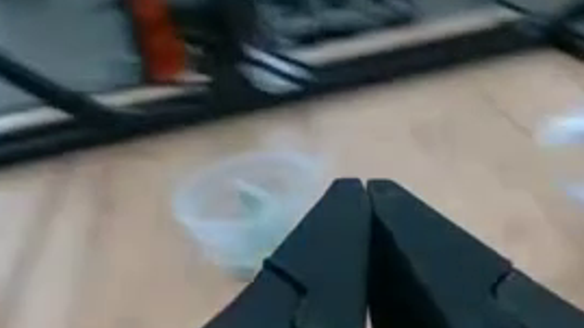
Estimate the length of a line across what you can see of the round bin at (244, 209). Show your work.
Actual size ≈ 9.7 cm
Edges: (198, 246), (293, 151)
Apparent size = sqrt((293 - 198)^2 + (246 - 151)^2) = 134 px
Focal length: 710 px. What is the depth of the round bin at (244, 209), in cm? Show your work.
Distance = focal length * actual size / apparent size = 710 * 9.7 / 134 = 51.4 cm
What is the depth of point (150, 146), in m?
0.729
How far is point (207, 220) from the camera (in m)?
0.501
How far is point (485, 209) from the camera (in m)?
0.507
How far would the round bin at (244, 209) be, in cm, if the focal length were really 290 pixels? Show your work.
Distance = focal length * actual size / apparent size = 290 * 9.7 / 134 = 21.0 cm
